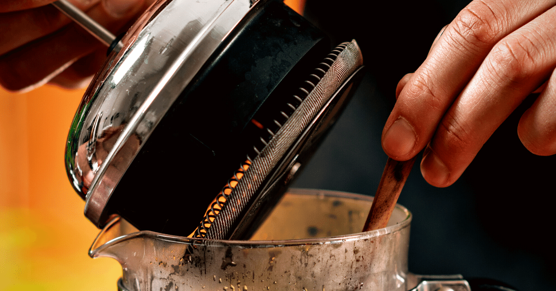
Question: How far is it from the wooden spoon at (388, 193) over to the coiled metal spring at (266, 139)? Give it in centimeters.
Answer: Around 5.3 centimeters.

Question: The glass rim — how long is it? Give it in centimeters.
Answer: Around 10.4 centimeters.

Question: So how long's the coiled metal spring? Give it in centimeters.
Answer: Around 9.1 centimeters.

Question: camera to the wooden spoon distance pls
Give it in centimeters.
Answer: Around 18.1 centimeters.

